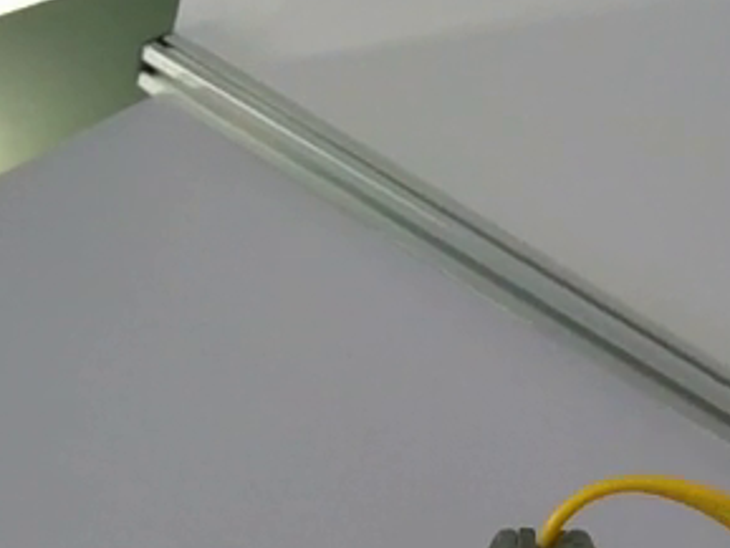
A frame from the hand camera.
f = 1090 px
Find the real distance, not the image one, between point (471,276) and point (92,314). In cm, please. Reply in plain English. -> Point (92,314) lies at a distance from point (471,276) of about 22.2 cm.
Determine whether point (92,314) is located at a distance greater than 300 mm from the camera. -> Yes.
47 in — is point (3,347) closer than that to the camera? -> Yes.
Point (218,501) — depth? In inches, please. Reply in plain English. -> The depth of point (218,501) is 19.7 in.
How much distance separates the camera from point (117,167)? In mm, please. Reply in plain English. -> The estimated depth of point (117,167) from the camera is 663 mm.
